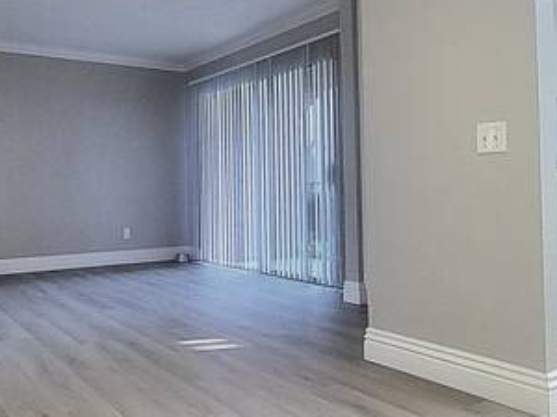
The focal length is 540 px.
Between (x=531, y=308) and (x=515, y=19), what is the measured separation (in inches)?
41.0

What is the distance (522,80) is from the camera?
205cm

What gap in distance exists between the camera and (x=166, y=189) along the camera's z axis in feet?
21.5

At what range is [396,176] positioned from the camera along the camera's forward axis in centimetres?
251

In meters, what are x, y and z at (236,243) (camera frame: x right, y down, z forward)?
(-0.49, 0.38, 5.89)

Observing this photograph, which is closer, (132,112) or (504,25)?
(504,25)

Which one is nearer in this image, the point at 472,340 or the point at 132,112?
the point at 472,340

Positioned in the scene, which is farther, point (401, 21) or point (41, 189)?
point (41, 189)

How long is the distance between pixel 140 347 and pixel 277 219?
8.70 feet

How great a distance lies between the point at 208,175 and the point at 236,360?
383 centimetres

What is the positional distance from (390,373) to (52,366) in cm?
155

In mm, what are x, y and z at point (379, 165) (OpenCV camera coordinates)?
(451, -200, 2586)

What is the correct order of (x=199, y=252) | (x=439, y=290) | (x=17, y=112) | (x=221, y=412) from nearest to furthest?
(x=221, y=412)
(x=439, y=290)
(x=17, y=112)
(x=199, y=252)

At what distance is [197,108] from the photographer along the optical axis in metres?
6.38

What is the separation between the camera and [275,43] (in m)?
5.29

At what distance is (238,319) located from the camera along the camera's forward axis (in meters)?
3.51

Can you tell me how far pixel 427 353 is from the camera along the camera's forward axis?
239 cm

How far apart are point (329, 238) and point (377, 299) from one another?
2109 millimetres

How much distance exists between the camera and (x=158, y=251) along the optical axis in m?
6.50

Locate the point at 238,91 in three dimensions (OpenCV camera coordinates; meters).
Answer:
(-0.46, -1.26, 5.77)

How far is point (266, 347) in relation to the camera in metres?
2.87

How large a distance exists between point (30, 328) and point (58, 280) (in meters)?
1.93

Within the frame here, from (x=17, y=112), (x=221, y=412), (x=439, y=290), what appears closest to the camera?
(x=221, y=412)
